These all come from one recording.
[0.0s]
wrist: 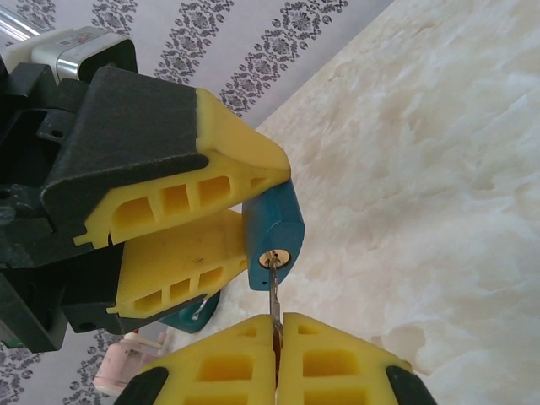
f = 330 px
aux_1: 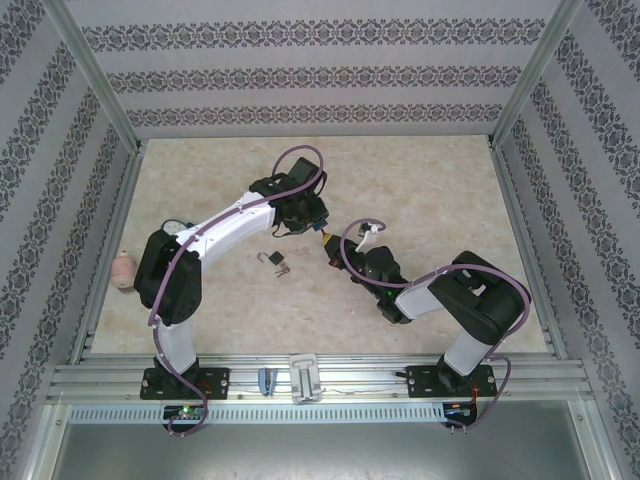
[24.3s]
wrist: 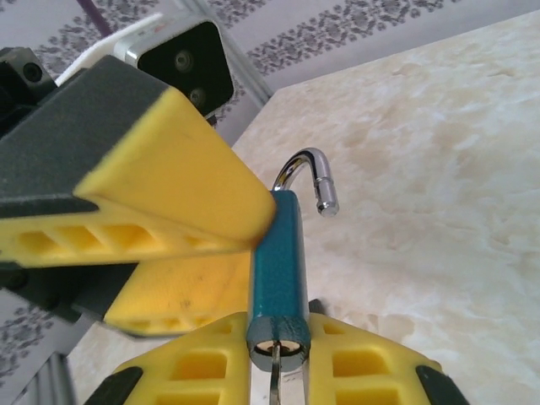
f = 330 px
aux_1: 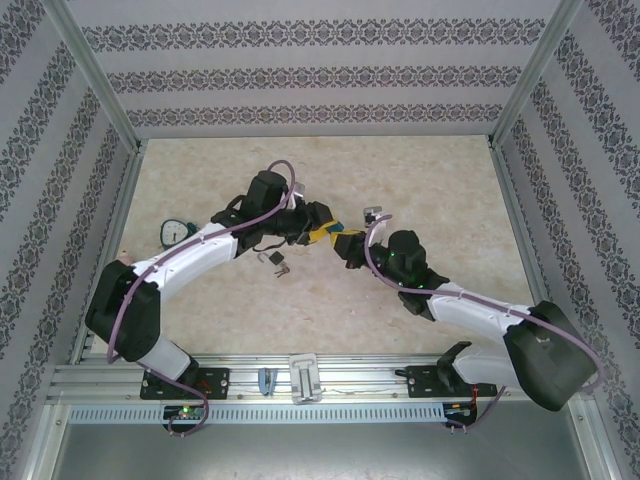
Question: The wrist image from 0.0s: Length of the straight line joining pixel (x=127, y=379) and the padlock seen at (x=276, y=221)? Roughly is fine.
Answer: Roughly 50 centimeters.

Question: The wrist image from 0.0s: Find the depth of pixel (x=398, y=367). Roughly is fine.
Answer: 6 centimeters.

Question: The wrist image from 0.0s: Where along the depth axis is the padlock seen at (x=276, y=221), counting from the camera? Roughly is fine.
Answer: Somewhere near 10 centimeters.

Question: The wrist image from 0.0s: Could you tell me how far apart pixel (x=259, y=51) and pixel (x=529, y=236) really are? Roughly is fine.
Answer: roughly 53 centimeters

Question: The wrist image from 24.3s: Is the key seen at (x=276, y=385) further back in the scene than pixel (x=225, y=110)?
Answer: No

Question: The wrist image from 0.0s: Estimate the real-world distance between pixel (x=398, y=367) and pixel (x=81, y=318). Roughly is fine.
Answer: approx 10 centimeters

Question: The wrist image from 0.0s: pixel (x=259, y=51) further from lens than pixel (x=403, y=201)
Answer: Yes

